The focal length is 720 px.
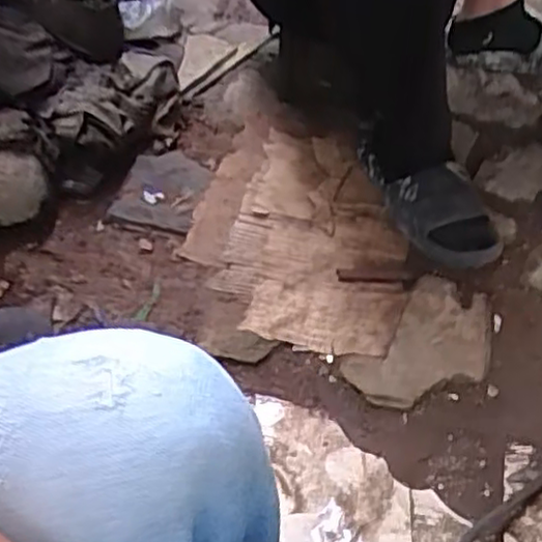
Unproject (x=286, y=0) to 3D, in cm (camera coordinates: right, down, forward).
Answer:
(2.5, -32.3, 92.4)

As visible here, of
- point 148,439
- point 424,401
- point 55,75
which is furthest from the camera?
point 55,75

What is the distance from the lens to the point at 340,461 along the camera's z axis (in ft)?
2.581

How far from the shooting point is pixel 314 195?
1057mm

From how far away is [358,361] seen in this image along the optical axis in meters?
0.867

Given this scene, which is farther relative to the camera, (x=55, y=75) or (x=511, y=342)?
(x=55, y=75)

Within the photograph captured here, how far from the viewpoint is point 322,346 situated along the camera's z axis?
2.912ft

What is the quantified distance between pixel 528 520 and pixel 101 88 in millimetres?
804

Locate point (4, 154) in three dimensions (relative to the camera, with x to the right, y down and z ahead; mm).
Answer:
(-309, -132, 940)

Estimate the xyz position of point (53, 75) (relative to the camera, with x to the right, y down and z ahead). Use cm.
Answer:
(-28.6, -25.9, 107.5)

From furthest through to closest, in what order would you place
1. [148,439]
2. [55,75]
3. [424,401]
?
[55,75] > [424,401] > [148,439]

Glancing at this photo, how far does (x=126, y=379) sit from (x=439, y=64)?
2.490 ft

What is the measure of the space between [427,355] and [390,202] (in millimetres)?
244

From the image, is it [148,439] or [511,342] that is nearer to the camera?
[148,439]

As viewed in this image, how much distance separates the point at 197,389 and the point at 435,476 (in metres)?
0.542

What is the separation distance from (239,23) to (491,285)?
70.5 centimetres

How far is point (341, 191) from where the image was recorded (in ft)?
3.497

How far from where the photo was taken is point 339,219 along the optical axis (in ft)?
3.398

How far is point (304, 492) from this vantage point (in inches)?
30.09

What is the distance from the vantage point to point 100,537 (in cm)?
27.7

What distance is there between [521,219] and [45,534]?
0.910m

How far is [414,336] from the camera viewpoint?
888mm
